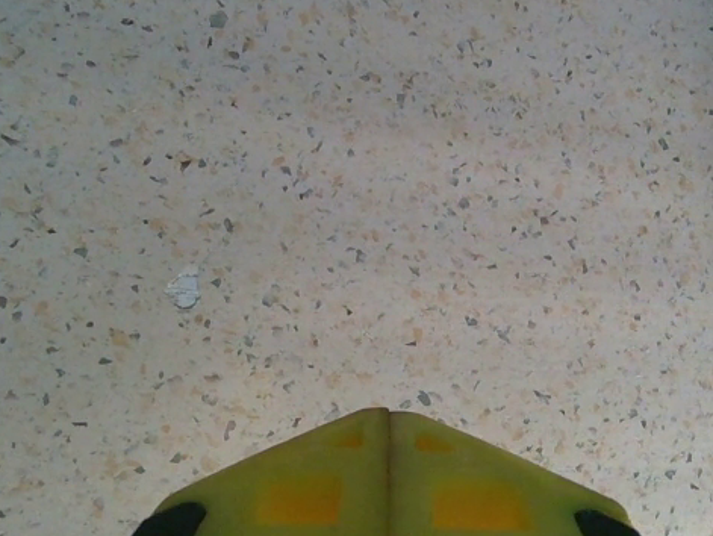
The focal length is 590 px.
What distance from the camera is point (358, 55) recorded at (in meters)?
0.165

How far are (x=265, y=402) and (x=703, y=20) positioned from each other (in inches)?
8.09

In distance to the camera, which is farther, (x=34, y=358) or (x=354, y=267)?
(x=354, y=267)

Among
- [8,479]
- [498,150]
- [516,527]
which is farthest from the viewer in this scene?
[498,150]

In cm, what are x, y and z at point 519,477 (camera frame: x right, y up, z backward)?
(2.0, -2.5, -7.1)

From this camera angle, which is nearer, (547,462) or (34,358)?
(34,358)

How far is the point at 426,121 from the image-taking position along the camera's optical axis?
0.172m

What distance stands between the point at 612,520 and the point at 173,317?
0.114 m

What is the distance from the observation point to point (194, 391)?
5.94 inches

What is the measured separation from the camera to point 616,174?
19.4cm

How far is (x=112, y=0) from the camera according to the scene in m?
0.145

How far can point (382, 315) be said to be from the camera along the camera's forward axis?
0.167m

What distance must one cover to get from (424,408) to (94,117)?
117mm

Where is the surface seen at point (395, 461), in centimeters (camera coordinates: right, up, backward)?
(0.5, -2.4, -7.5)

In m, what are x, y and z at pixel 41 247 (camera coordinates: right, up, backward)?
(-0.074, 0.005, -0.140)

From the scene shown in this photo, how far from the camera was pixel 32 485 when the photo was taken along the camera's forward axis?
14.0 cm

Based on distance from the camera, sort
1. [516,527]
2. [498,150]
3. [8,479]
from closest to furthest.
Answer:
[516,527] < [8,479] < [498,150]

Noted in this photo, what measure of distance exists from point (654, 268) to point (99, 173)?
6.92 inches

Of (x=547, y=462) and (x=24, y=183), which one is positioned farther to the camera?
(x=547, y=462)

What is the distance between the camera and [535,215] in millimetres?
183

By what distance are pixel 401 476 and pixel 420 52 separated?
13.4 centimetres

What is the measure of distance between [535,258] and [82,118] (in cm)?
13.3

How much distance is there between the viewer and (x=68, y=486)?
142 millimetres
